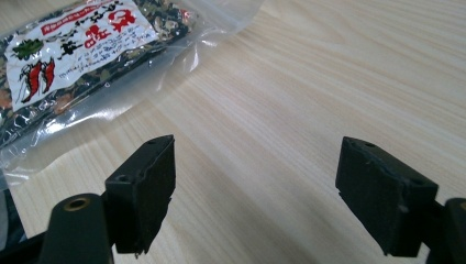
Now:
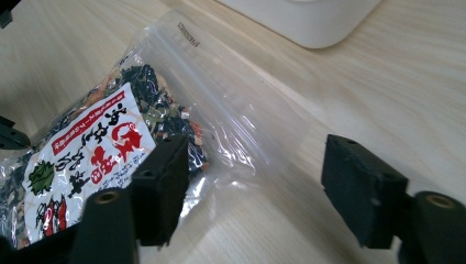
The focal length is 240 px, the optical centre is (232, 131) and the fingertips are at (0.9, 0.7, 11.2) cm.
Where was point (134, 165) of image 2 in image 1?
[128, 33]
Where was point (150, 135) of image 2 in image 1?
[144, 18]
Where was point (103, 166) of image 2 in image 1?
[98, 35]
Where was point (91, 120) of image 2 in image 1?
[87, 11]
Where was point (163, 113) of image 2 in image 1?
[156, 8]
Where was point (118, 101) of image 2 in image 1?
[114, 0]
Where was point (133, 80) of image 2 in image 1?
out of view
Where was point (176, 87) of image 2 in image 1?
out of view
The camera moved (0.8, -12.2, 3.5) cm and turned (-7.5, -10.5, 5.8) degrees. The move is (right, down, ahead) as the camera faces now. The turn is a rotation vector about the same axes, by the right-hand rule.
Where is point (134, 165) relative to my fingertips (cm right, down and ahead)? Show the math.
Same point in image 1: (128, 33)
Lens distortion: small
Without the rotation = (128, 33) rotated by (7.5, 10.5, -5.8) degrees = (162, 11)
Shift in y = 11 − 165 = -154 px
Pixels from centre = 11 − 131 = -120 px
Depth = (focal length × move down − pixels from centre × move ahead) / shift = (240 × (-12.2) − (-120) × 3.5) / (-154) = (-2928 − (-420)) / (-154) = -2508 / (-154) = 16.3 cm
Right of the camera = (x − centre x) × depth / focal length = (134 − 232) × 16.3 / 240 = -6.7 cm
Down from the camera = (y − centre y) × depth / focal length = (165 − 131) × 16.3 / 240 = 2.3 cm
From the fingertips = (right, down, depth) − fingertips = (-6.7, 2.3, 16.3) − (0.9, 0.7, 11.2) = (-7.6, 1.6, 5.1) cm
If I closed now, would that point be between the fingertips? no
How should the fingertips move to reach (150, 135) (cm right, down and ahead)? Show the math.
Same point in image 1: (144, 18)
Lens distortion: small
Without the rotation = (144, 18) rotated by (7.5, 10.5, -5.8) degrees = (174, -8)
Shift in y = -8 − 135 = -143 px
Pixels from centre = -8 − 131 = -139 px
Depth = (focal length × move down − pixels from centre × move ahead) / shift = (240 × (-12.2) − (-139) × 3.5) / (-143) = (-2928 − (-486.5)) / (-143) = -2441.5 / (-143) = 17.1 cm
Right of the camera = (x − centre x) × depth / focal length = (150 − 232) × 17.1 / 240 = -5.8 cm
Down from the camera = (y − centre y) × depth / focal length = (135 − 131) × 17.1 / 240 = 0.3 cm
From the fingertips = (right, down, depth) − fingertips = (-5.8, 0.3, 17.1) − (0.9, 0.7, 11.2) = (-6.7, -0.4, 5.9) cm
If I closed now, would that point be between the fingertips? no
